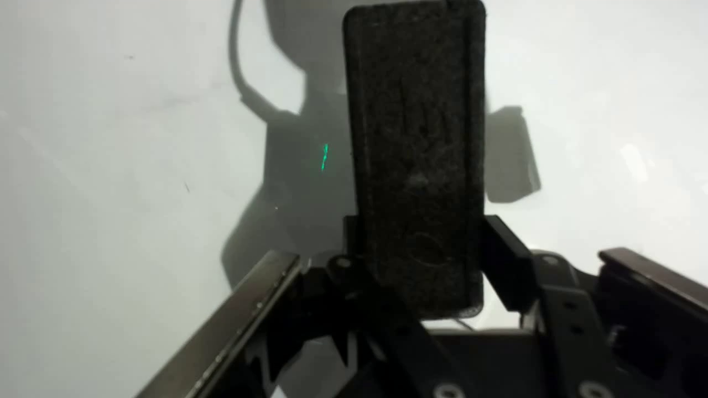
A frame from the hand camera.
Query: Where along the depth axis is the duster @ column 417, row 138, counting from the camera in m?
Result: 0.149
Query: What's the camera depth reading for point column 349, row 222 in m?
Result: 0.152
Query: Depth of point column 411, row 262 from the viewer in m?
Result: 0.159
